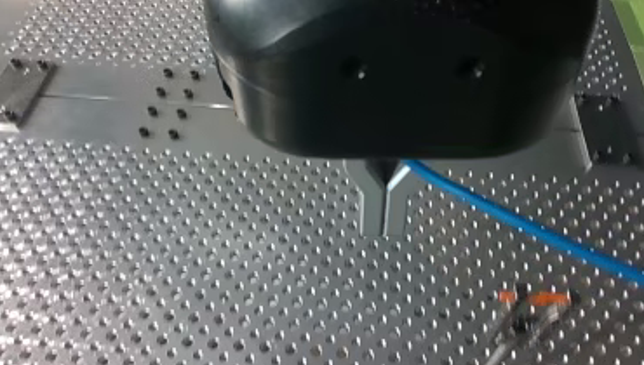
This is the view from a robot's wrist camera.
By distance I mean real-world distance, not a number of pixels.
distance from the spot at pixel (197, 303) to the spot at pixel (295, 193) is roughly 0.13 m
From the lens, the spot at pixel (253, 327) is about 0.42 m away.
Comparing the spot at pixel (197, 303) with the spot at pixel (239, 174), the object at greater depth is the spot at pixel (239, 174).
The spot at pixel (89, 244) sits 0.47 m from the camera.
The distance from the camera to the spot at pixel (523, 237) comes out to 0.47 m.
